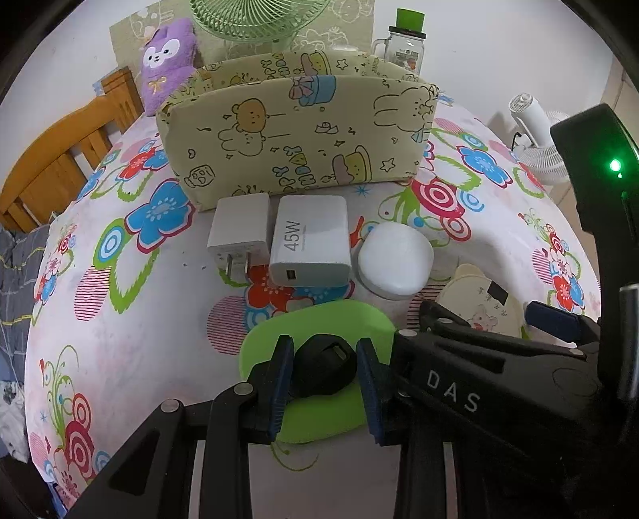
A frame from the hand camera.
From the camera's viewpoint, the closer of the yellow cartoon storage box at [295, 134] and the small black charger at [324, 371] is the small black charger.
The distance from the small white plug at [238, 230] to the yellow cartoon storage box at [295, 134] is 73 millimeters.
Measured point to point, the small black charger at [324, 371] and the white rounded case at [395, 260] are 78 millimeters apart.
Looking at the green oval case at [319, 328] and the surface at [390, 377], what sits nearer the lens is the surface at [390, 377].
From the viewpoint of this photo, the white rounded case at [395, 260] is 146 millimeters away.
The small white plug at [238, 230] appears at a camera distance of 148 millimeters.
The z-distance from the camera to the surface at [263, 282] is 156 millimeters.
Measured from the camera, the closer of the surface at [468, 185] and the surface at [235, 175] is the surface at [235, 175].
